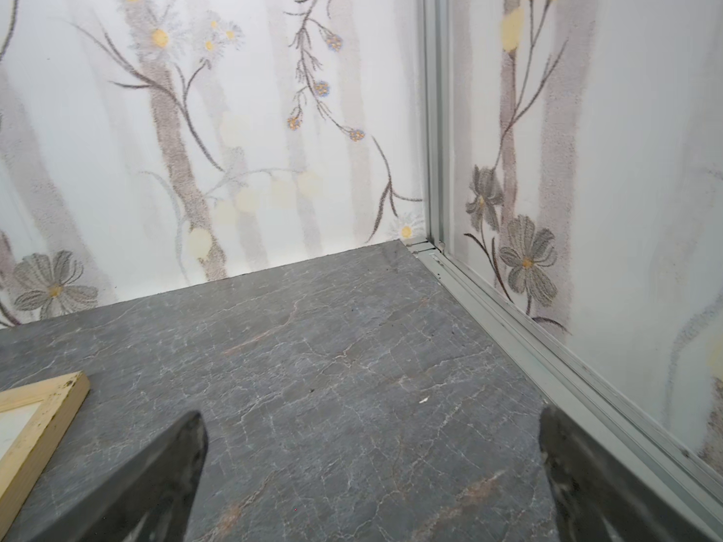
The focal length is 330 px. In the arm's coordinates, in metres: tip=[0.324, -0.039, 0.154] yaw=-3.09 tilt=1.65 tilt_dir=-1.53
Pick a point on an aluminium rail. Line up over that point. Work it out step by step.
Aluminium rail: at (526, 334)
Spot straight below the gripper: below the picture
Gap right in the picture ≈ 0.161 m
Gap up in the picture ≈ 0.247 m
Picture right, in the arm's axes = (cos(yaw), sin(yaw)) = (cos(-3.09), sin(-3.09)) = (-0.999, -0.052)
Picture up, in the arm's axes = (-sin(yaw), cos(yaw)) = (0.052, -0.999)
Move = gap right · picture right + gap up · picture up = 0.161 · (-0.999, -0.052) + 0.247 · (0.052, -0.999) = (-0.148, -0.255) m
Goal = tip + move = (0.324, -0.039) + (-0.148, -0.255) = (0.176, -0.294) m
Distance to move = √((-0.148)² + (-0.255)²) = 0.295 m
Already lined up (within 0.02 m)? 0.295 ≥ 0.02, so no
